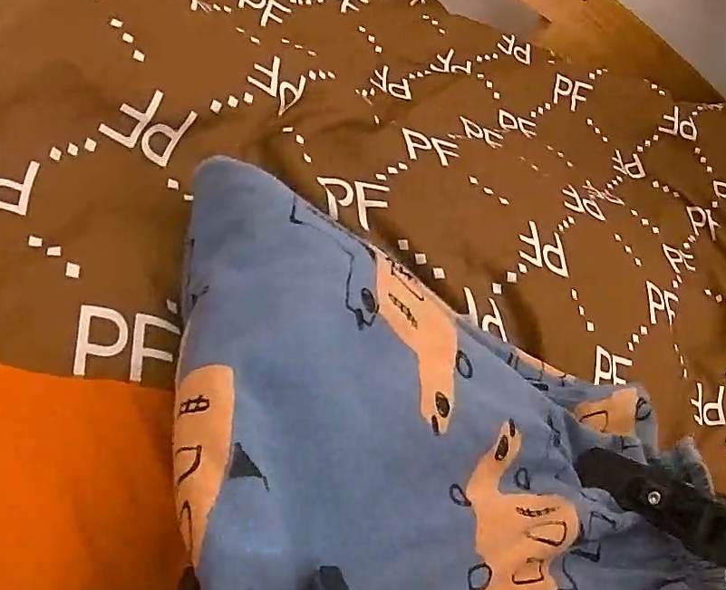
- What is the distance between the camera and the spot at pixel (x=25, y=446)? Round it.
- 16 centimeters from the camera.
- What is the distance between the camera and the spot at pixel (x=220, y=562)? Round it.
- 13 centimeters from the camera.
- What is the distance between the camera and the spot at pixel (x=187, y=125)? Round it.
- 26 centimeters from the camera.
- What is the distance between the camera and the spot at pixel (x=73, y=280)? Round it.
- 19 centimeters from the camera.
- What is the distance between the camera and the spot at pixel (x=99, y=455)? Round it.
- 17 centimeters from the camera.
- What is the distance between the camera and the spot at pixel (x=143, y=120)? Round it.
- 25 centimeters from the camera.
